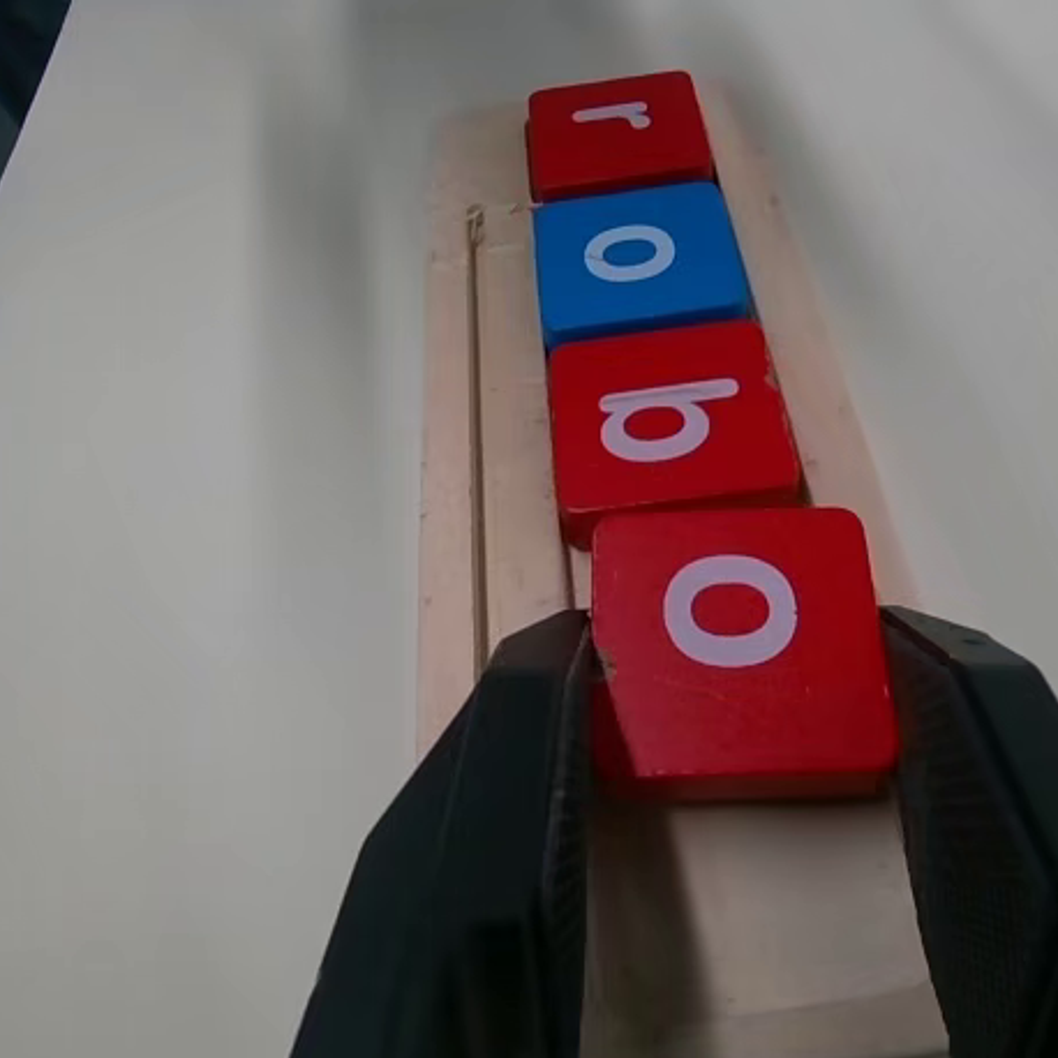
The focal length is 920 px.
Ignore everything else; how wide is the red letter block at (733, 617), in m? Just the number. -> 0.03
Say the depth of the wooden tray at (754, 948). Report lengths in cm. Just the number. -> 9
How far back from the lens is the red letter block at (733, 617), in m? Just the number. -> 0.10
